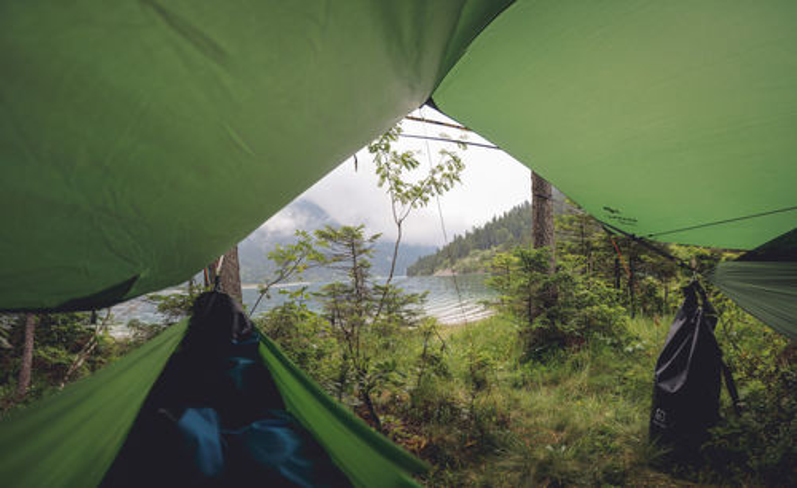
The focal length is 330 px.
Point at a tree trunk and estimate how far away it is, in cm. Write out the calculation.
Location: (542, 236)
Endpoints: (537, 174), (544, 310)
Apparent size = √((544 - 537)² + (310 - 174)²) = 136 px
Real size ≈ 174.0 cm
Distance from the camera = focal length · real size / apparent size = 330 · 174.0 / 136 = 422.2 cm
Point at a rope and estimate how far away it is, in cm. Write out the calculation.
Location: (448, 141)
Endpoints: (399, 134), (499, 149)
Apparent size = √((499 - 399)² + (149 - 134)²) = 101 px
Real size ≈ 87.4 cm
Distance from the camera = focal length · real size / apparent size = 330 · 87.4 / 101 = 285.6 cm
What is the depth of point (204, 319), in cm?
223.9
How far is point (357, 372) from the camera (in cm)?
298.6
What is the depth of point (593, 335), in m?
3.989
